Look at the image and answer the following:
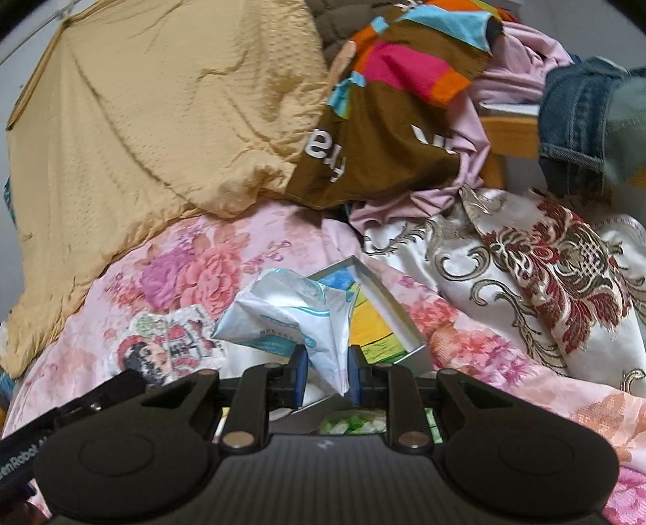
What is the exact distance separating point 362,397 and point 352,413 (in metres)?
0.13

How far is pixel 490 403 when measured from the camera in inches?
2.76

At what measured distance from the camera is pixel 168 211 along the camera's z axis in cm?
59.0

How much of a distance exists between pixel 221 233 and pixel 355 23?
0.55m

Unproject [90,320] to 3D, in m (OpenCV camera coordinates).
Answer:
(-0.500, 0.085, 0.484)

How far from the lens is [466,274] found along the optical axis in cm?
30.0

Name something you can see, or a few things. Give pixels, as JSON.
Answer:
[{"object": "printed cartoon card", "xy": [169, 343]}]

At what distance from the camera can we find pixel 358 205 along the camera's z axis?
480 mm

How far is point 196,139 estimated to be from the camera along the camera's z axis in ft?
2.22

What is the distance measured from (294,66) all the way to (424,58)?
0.31 metres

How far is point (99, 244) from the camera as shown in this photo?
0.57m

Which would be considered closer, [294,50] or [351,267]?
[351,267]

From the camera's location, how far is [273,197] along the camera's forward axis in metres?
0.62

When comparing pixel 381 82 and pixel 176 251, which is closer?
pixel 381 82

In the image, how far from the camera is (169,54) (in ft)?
2.13

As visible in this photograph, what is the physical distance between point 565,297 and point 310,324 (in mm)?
212

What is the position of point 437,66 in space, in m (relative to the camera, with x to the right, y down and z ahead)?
(0.157, -0.305, 0.324)
